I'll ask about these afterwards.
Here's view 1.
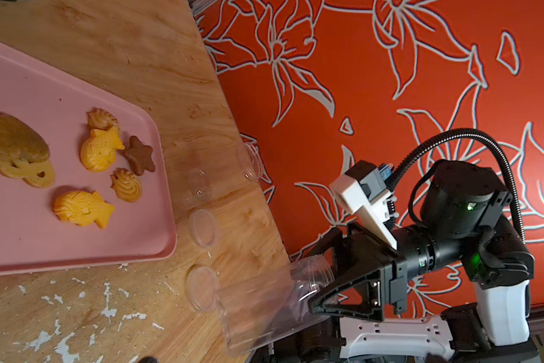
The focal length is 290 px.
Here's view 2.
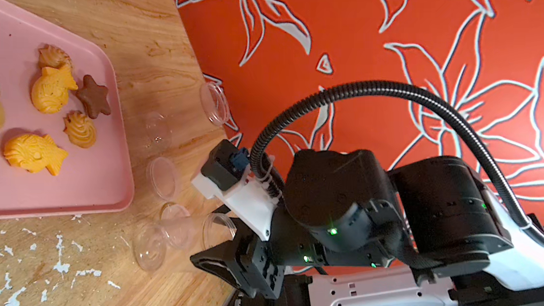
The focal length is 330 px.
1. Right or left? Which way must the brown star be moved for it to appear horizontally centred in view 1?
Right
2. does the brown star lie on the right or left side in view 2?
Left
